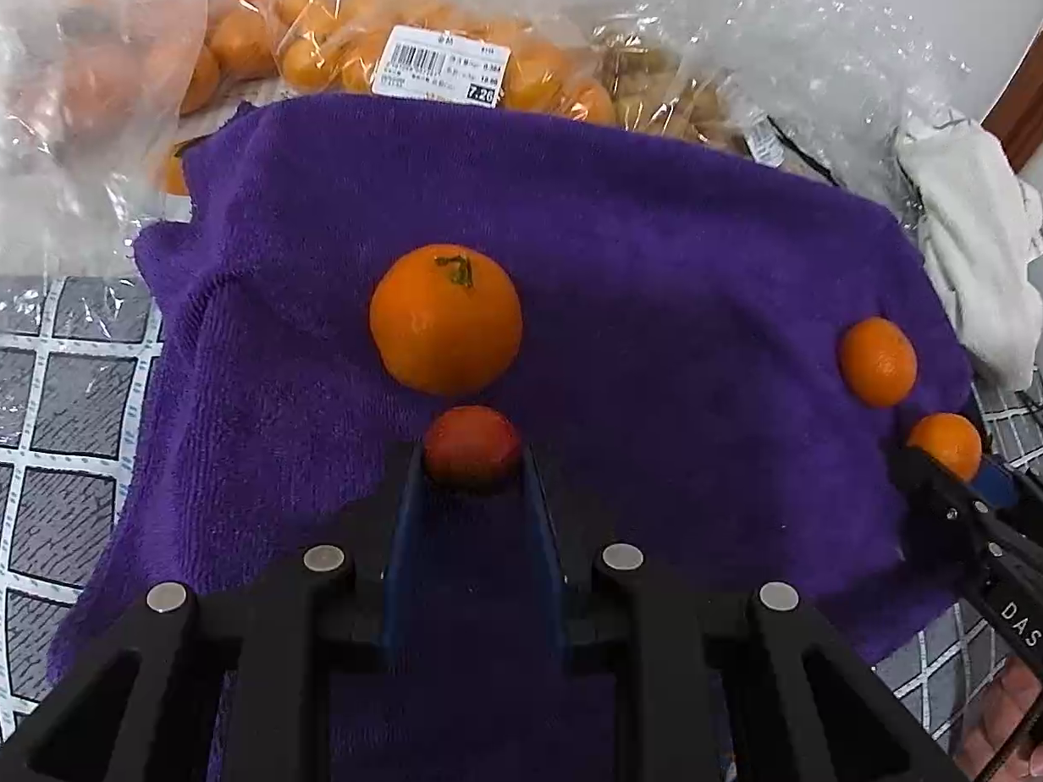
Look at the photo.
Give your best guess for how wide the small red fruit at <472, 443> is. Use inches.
0.9 in
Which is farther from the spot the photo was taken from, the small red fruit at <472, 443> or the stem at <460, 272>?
the stem
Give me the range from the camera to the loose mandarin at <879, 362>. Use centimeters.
17.3 cm
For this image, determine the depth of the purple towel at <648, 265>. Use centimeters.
20.2 cm
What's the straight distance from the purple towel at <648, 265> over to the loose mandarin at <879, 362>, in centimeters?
11.4 cm
